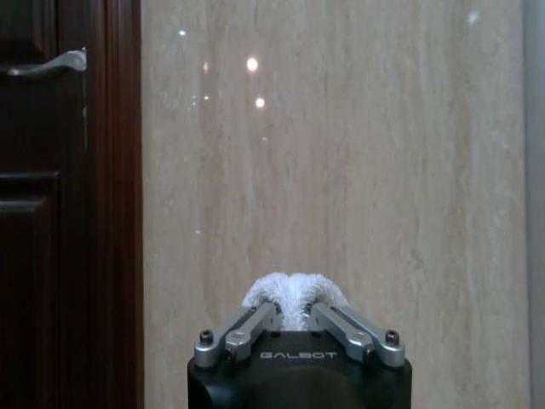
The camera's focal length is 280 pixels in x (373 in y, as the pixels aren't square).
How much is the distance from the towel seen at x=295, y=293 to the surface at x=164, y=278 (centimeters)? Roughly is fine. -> Approx. 24 centimetres.
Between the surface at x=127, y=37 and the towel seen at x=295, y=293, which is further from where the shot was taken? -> The surface at x=127, y=37.
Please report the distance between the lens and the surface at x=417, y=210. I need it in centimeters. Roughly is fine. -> Approx. 35 centimetres.
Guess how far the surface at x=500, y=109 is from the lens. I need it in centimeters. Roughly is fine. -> Approx. 35 centimetres.
